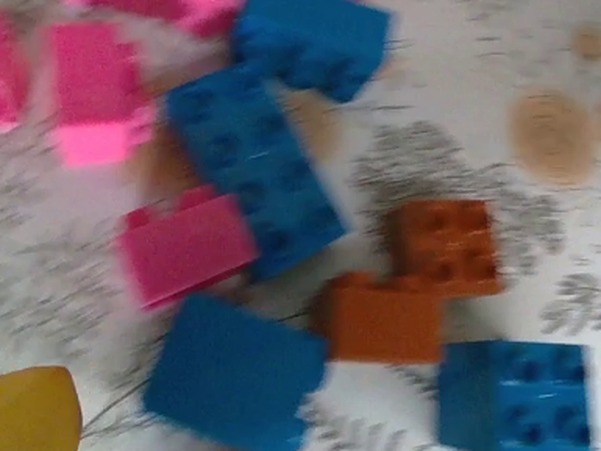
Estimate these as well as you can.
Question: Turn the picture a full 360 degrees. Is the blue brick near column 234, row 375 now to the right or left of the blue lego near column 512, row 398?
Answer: left

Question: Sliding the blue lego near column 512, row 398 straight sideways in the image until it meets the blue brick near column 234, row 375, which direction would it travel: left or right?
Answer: left

